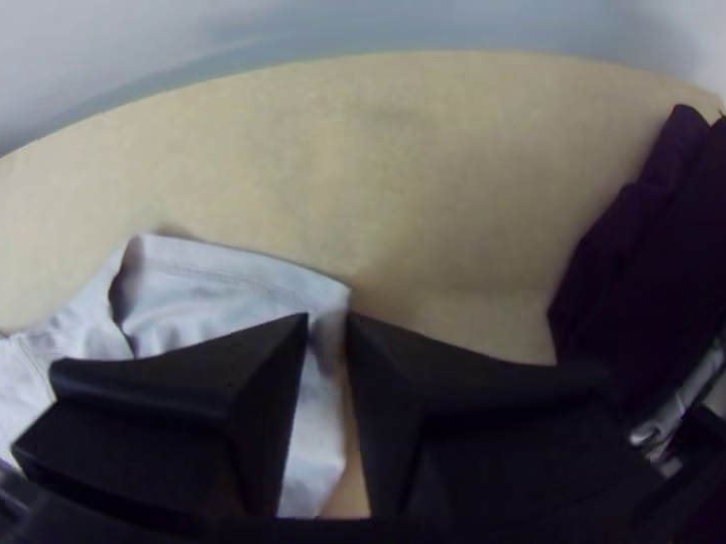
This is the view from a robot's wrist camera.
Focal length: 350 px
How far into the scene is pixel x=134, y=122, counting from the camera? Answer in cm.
15
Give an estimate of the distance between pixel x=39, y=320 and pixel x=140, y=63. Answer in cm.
18
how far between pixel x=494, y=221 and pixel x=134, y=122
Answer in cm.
19
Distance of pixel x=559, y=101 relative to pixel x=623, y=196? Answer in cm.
6
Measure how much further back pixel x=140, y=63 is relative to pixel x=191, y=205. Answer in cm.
2
